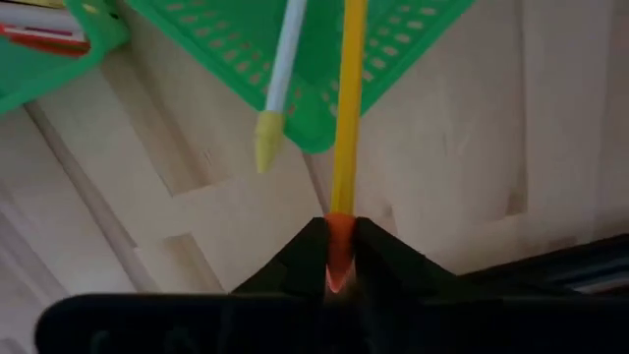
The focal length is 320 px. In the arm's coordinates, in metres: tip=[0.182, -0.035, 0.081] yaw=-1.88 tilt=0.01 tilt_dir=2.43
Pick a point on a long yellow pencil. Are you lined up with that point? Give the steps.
Long yellow pencil: at (339, 217)
Spot straight below the gripper: (334, 154)
Gap right in the picture ≈ -0.003 m
Gap up in the picture ≈ 0.012 m (measured in the arm's xy plane; from this camera angle, the point appears below the landing spot)
Picture right, in the arm's axes = (cos(yaw), sin(yaw)) = (cos(-1.88), sin(-1.88)) = (-0.304, -0.953)
Picture up, in the arm's axes = (-sin(yaw), cos(yaw)) = (0.953, -0.304)
Move = gap right × picture right + gap up × picture up = -0.003 × (-0.304, -0.953) + 0.012 × (0.953, -0.304) = (0.012, -0.001) m
Target = tip + move = (0.182, -0.035) + (0.012, -0.001) = (0.194, -0.036) m
Distance to move = √(0.012² + (-0.001)²) = 0.012 m
Lined up (within 0.02 m)? 0.012 < 0.02, so yes
